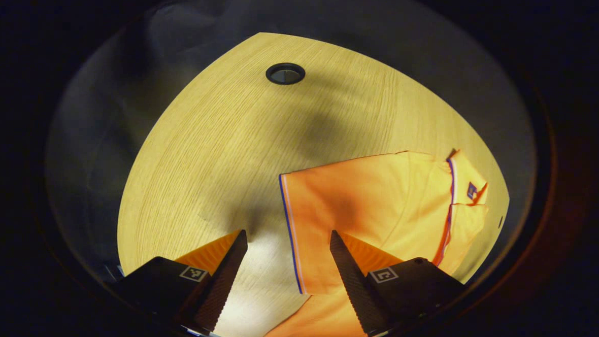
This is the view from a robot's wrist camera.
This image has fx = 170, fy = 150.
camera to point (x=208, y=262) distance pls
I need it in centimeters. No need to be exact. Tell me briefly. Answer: The depth of point (x=208, y=262) is 8 cm.
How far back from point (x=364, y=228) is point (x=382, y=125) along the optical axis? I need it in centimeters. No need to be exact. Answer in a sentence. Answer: The additional distance from the camera to point (x=382, y=125), beyond point (x=364, y=228), is 3 cm.
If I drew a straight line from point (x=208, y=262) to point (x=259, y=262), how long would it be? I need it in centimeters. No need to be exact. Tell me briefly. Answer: Between point (x=208, y=262) and point (x=259, y=262), the distance is 8 cm.
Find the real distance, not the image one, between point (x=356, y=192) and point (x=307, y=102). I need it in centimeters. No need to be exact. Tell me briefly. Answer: Straight-line distance, point (x=356, y=192) to point (x=307, y=102): 14 cm.
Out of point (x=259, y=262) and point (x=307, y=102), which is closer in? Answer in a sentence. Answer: Of point (x=259, y=262) and point (x=307, y=102), the one in front from the camera's view is point (x=259, y=262).
